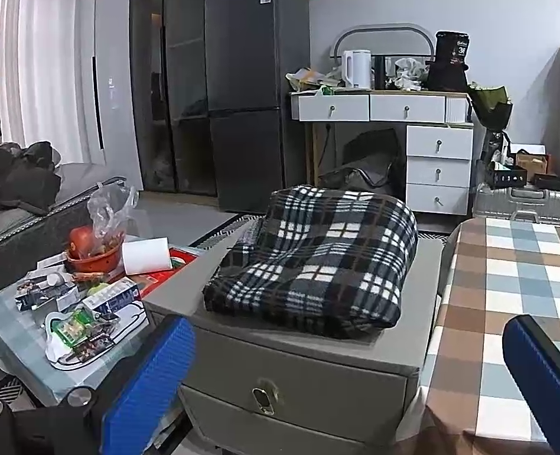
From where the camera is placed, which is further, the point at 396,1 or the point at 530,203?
the point at 396,1

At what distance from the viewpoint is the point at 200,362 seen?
1.583 ft

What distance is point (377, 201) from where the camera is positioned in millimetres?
427

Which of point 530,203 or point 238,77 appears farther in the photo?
point 238,77

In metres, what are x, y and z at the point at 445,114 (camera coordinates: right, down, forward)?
(0.749, -0.525, 1.500)

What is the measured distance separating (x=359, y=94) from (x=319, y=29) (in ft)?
2.245

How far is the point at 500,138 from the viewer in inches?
60.43

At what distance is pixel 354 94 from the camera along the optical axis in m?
1.654

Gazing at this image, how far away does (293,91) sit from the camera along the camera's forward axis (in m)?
1.861

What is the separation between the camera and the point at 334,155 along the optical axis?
6.820 ft

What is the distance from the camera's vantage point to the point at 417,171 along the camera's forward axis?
164.7 cm

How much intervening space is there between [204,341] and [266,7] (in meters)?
1.759

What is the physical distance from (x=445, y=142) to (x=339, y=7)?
1079 millimetres

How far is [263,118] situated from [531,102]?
1.483 meters

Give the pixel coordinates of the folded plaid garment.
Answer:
(316, 265)

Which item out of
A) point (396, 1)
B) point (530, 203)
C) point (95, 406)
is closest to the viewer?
point (95, 406)

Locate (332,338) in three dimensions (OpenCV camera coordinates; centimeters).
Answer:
(5.5, 12.2, 38.6)

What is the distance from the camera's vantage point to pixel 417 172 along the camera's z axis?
5.412ft
